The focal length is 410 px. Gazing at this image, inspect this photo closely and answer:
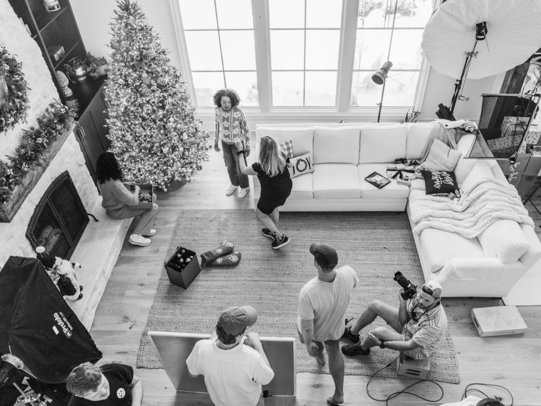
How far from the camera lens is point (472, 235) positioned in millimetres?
3845

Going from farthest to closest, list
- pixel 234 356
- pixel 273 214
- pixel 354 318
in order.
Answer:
pixel 273 214
pixel 354 318
pixel 234 356

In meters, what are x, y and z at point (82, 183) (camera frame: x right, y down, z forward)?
(-2.05, -0.21, 4.57)

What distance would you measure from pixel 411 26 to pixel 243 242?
358cm

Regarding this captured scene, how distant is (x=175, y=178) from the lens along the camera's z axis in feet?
16.4

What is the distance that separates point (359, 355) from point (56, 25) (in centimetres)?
504

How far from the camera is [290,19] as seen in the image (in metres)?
5.39

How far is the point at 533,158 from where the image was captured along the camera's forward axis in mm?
4486

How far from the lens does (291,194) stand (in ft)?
15.2

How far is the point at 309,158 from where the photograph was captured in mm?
4781

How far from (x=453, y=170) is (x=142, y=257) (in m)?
3.60

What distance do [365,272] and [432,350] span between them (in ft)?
3.94

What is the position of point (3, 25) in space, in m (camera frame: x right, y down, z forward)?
(-2.23, -1.48, 3.52)

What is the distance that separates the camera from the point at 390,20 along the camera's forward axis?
210 inches

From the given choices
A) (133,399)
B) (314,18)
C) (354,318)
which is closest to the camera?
(133,399)

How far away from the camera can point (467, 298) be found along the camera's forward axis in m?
3.86

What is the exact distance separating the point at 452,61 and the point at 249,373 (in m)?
3.87

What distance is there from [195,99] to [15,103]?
3107 mm

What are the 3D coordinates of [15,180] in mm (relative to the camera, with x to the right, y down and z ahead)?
(-2027, -178, 3345)

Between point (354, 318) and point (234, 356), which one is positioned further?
point (354, 318)

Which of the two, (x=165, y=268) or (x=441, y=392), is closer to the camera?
(x=441, y=392)

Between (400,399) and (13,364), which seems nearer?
(13,364)

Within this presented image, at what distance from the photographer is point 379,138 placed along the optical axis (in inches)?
188
